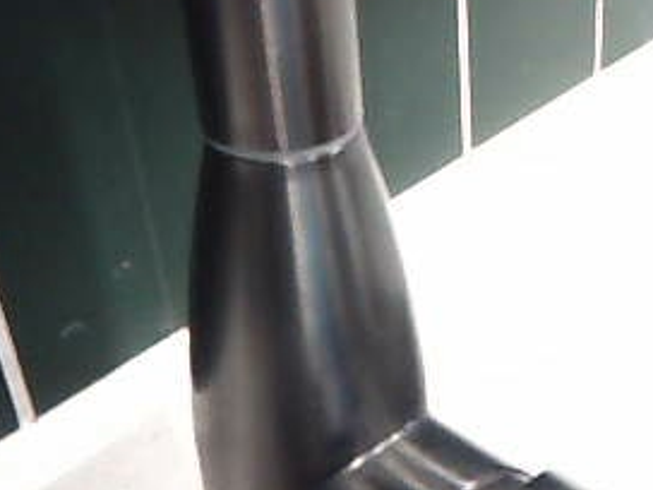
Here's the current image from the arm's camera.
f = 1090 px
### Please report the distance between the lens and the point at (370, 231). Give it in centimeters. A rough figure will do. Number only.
18

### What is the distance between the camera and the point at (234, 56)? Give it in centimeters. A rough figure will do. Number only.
16

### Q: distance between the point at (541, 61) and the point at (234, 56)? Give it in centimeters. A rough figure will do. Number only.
22

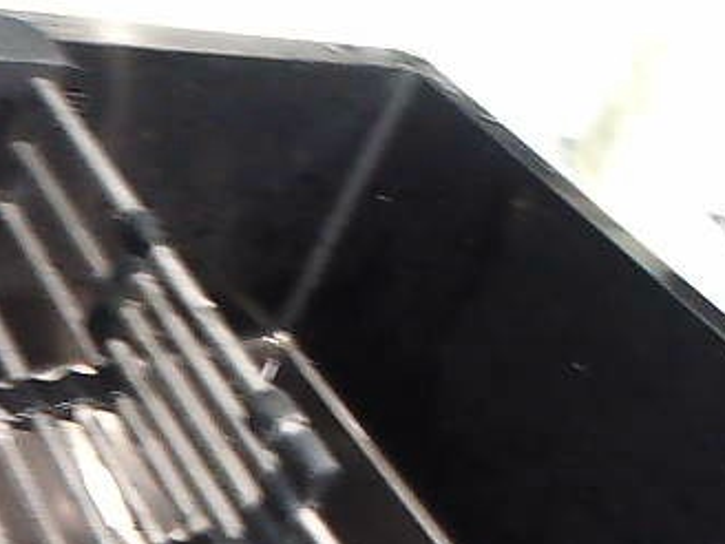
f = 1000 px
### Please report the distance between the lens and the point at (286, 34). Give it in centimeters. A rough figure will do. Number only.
56

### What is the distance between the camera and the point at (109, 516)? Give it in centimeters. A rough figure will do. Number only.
34

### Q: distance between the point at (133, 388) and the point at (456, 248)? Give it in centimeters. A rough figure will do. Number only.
25

